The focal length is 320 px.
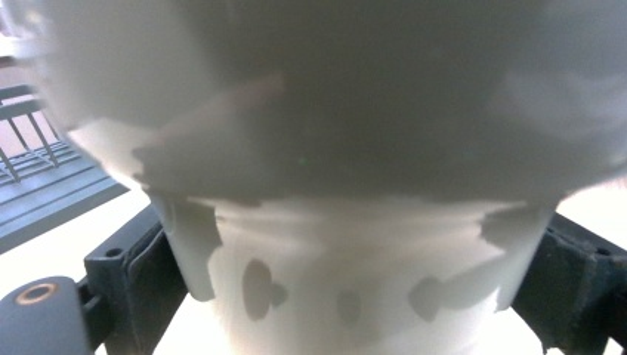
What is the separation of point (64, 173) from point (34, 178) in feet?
0.075

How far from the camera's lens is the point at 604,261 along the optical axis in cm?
6.1

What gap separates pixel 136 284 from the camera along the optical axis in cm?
6.7

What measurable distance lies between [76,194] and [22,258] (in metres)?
0.066

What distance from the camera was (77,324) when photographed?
2.13 inches

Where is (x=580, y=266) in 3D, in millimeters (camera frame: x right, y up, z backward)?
(53, -18, -63)

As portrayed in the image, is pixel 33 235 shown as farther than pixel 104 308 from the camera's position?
Yes

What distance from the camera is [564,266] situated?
0.067 meters

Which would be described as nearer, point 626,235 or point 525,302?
point 525,302

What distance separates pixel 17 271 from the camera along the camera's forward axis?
0.757ft

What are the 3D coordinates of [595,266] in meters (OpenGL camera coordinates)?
(0.054, -0.017, -0.061)

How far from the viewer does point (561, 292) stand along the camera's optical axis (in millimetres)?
68

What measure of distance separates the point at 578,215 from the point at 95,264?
30.4 centimetres

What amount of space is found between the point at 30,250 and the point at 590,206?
17.36 inches

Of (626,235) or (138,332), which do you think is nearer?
(138,332)

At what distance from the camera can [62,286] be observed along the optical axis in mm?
62

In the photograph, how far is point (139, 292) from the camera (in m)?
0.068
